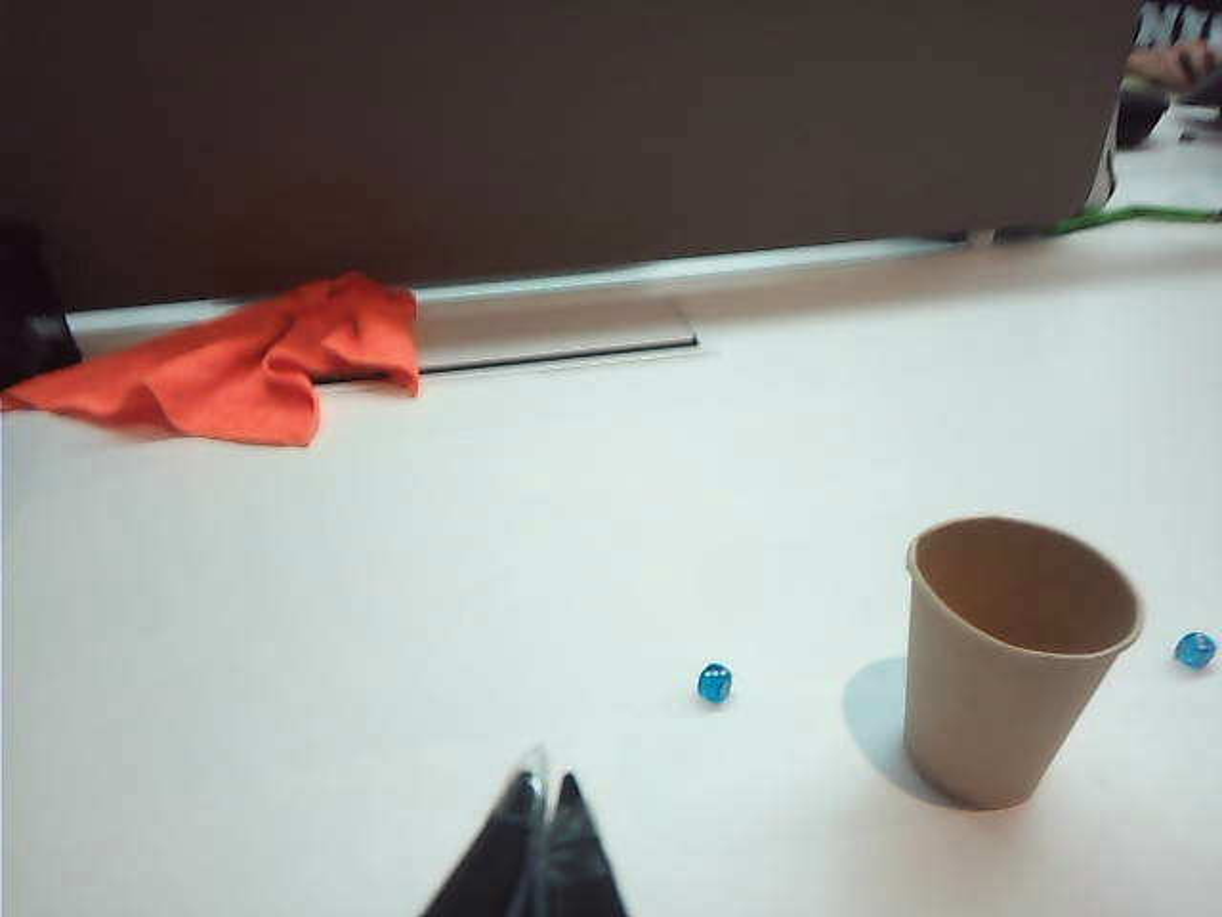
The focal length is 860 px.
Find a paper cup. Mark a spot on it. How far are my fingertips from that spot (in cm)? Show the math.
Where the fingertips would meet: at (542, 808), depth ≈ 9.5 cm
Paper cup: at (1012, 660), depth ≈ 27.8 cm
Ahead = object depth − fingertip depth = 27.8 − 9.5 = 18.3 cm
Right of the fingertips ≈ 13.2 cm
Down from the fingertips ≈ 2.6 cm
Total distance = √(ahead² + right² + down²) = √(18.3² + 13.2² + 2.6²) = 22.7 cm
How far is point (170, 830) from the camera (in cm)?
33.1
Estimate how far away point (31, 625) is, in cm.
42.5
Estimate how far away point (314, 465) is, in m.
0.540
